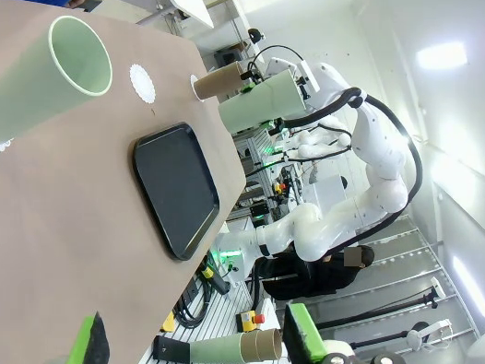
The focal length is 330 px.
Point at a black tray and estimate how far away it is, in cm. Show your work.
Position in the image: (174, 177)
Opposite edges: (157, 134), (199, 240)
Size in pixels = sqrt((199 - 157)^2 + (240 - 134)^2) = 114 px
True size ≈ 26.8 cm
Depth = focal length * true size / size in pixels = 330 * 26.8 / 114 = 77.6 cm
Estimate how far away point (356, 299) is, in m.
3.437
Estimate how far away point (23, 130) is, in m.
0.325
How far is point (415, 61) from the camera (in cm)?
315.1
